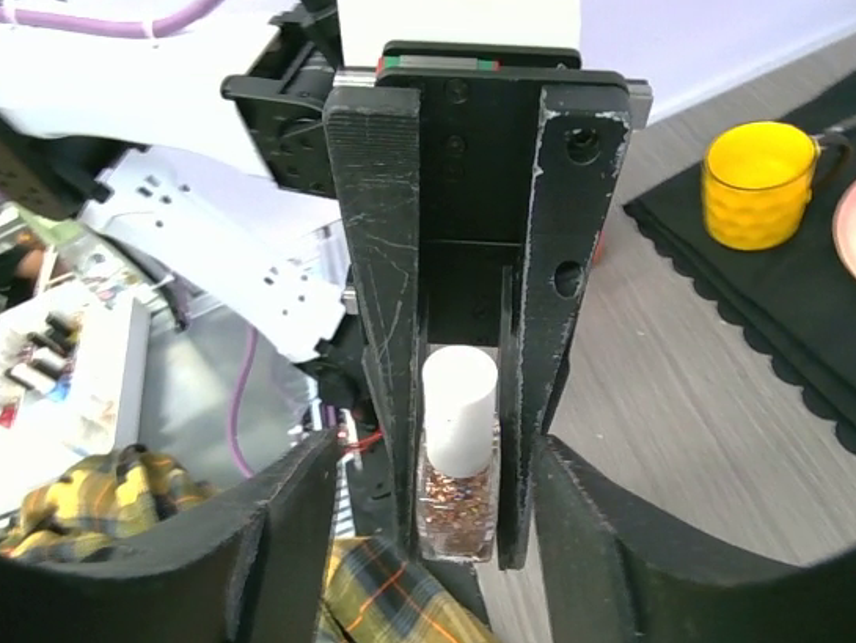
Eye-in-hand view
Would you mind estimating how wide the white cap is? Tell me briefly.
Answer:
Somewhere near 1.5cm.
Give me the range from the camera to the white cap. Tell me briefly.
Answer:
Somewhere near 13.0cm.
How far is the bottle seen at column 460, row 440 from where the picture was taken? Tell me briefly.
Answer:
About 13.5cm from the camera.
